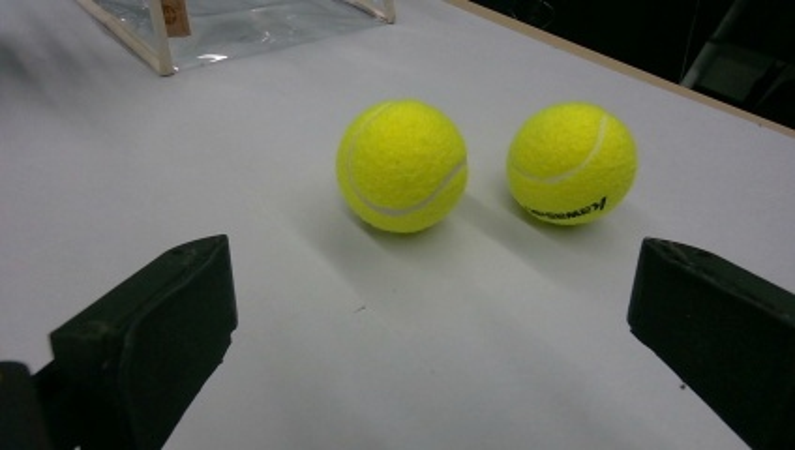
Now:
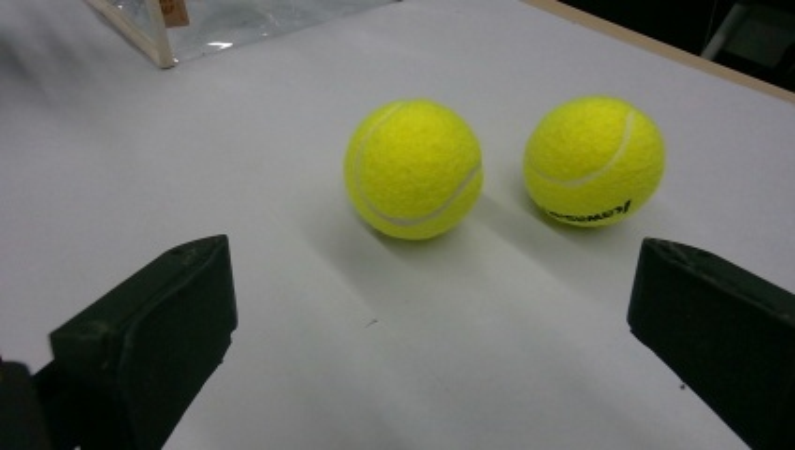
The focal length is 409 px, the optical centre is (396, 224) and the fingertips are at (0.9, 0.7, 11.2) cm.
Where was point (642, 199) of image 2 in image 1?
[616, 197]
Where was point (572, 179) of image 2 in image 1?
[551, 176]
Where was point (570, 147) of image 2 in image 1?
[549, 146]
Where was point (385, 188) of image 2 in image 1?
[375, 177]
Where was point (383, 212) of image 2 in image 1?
[372, 202]
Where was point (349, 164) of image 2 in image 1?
[341, 158]
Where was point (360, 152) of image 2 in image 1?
[352, 146]
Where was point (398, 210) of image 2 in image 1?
[387, 200]
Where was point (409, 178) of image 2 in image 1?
[398, 168]
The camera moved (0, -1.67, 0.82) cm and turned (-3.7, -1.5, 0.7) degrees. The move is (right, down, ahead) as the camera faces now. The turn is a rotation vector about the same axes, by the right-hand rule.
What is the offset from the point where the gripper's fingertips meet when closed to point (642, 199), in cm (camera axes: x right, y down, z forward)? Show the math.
Match in image 1: (616, 197)
Lens distortion: small
Without the rotation = (616, 197) rotated by (3.7, 1.5, -0.7) degrees = (631, 167)
Disparity in y = 167 − 199 = -32 px
Pixels from centre = 167 − 224 = -57 px
Depth = (focal length × move down − pixels from centre × move ahead) / disparity = (409 × (-1.67) − (-57) × 0.82) / (-32) = (-683.03 − (-46.74)) / (-32) = -636.29 / (-32) = 19.9 cm
Right of the camera = (x − centre x) × depth / focal length = (642 − 396) × 19.9 / 409 = 12.0 cm
Down from the camera = (y − centre y) × depth / focal length = (199 − 224) × 19.9 / 409 = -1.2 cm
From the fingertips = (right, down, depth) − fingertips = (12.0, -1.2, 19.9) − (0.9, 0.7, 11.2) = (11.1, -1.9, 8.7) cm
Would closing now pinch that exact spot? no
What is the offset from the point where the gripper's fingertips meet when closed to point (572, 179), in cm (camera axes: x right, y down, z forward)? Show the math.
Match in image 1: (551, 176)
Lens distortion: small
Without the rotation = (551, 176) rotated by (3.7, 1.5, -0.7) degrees = (564, 146)
Disparity in y = 146 − 179 = -33 px
Pixels from centre = 146 − 224 = -78 px
Depth = (focal length × move down − pixels from centre × move ahead) / disparity = (409 × (-1.67) − (-78) × 0.82) / (-33) = (-683.03 − (-63.96)) / (-33) = -619.07 / (-33) = 18.8 cm
Right of the camera = (x − centre x) × depth / focal length = (572 − 396) × 18.8 / 409 = 8.1 cm
Down from the camera = (y − centre y) × depth / focal length = (179 − 224) × 18.8 / 409 = -2.1 cm
From the fingertips = (right, down, depth) − fingertips = (8.1, -2.1, 18.8) − (0.9, 0.7, 11.2) = (7.2, -2.8, 7.6) cm
Would closing now pinch that exact spot? no
